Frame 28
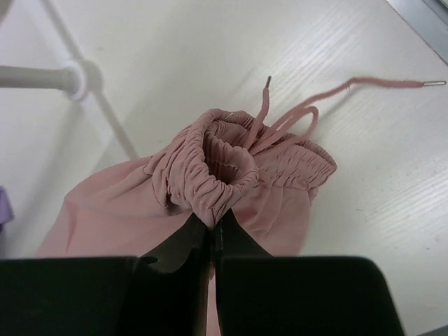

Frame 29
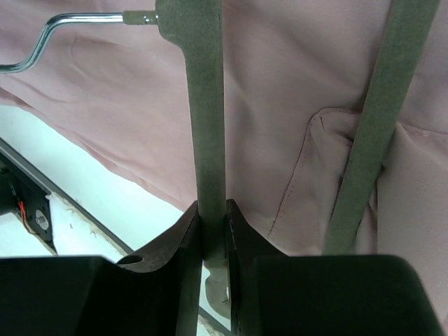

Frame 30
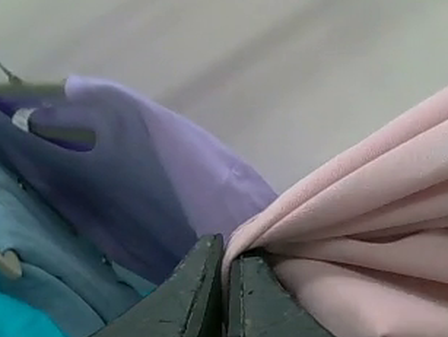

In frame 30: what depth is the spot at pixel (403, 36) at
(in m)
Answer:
The camera is 0.807 m from the spot at pixel (403, 36).
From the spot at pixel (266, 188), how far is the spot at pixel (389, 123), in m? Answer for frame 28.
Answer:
Around 0.142 m, point to point.
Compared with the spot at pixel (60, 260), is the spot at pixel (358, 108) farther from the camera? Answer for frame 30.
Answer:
Yes.
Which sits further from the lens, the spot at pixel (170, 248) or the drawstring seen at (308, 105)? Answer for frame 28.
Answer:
I think the drawstring seen at (308, 105).
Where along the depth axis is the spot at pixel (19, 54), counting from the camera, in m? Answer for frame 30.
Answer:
Close to 0.692 m.
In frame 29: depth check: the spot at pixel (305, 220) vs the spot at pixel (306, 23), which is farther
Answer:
The more distant is the spot at pixel (305, 220).
